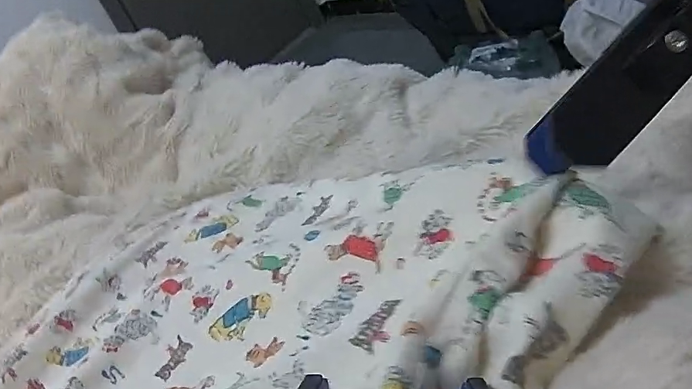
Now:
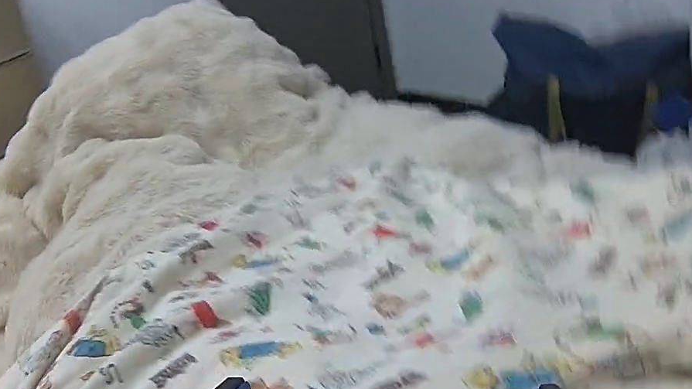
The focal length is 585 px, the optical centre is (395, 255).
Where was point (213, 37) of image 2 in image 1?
[50, 62]
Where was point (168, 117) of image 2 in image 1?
[27, 167]
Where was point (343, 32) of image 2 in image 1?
out of view
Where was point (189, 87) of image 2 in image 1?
[41, 125]
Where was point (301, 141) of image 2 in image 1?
[160, 147]
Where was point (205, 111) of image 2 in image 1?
[61, 147]
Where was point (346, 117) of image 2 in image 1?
[202, 102]
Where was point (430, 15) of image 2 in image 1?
out of view
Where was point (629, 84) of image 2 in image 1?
out of view
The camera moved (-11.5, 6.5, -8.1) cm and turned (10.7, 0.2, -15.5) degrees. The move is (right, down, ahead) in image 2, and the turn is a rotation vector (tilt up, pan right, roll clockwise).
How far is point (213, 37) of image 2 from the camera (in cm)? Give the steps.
Match in image 1: (50, 62)
Lens distortion: too large to triangulate
Depth by eye ≈ 72.4 cm
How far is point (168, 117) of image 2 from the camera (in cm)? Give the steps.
Match in image 1: (27, 167)
Lens distortion: too large to triangulate
Depth by eye ≈ 66.8 cm
